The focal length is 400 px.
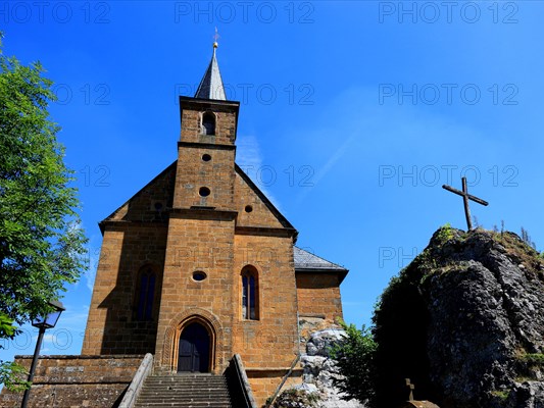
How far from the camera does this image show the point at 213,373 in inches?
647

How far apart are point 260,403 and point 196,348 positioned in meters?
3.63

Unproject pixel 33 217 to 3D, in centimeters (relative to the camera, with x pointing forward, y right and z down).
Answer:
(1113, -656, 38)

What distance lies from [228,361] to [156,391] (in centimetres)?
354

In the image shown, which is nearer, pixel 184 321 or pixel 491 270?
pixel 491 270

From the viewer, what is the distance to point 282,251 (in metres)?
21.0

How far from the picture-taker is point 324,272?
79.6 feet

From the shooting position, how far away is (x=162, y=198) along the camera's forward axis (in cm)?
2161

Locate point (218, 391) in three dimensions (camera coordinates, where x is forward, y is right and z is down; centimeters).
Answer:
(1425, -188, 661)

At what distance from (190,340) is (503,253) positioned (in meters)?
12.6

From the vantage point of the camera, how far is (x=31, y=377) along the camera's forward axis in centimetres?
1000

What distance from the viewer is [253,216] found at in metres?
21.8

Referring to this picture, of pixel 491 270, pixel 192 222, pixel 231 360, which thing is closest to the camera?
pixel 491 270

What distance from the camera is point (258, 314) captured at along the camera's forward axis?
63.2 feet

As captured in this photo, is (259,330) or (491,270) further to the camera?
(259,330)

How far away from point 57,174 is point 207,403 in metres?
8.81

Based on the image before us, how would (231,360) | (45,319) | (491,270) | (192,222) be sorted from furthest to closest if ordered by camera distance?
(192,222)
(231,360)
(491,270)
(45,319)

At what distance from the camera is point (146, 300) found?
1919 centimetres

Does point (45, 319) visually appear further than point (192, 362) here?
No

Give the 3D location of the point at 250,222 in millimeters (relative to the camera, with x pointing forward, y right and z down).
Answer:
(21601, -1152, 1009)

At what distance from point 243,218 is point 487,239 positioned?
11.9 meters

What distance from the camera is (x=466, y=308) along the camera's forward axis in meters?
12.1

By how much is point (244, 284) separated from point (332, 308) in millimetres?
6131
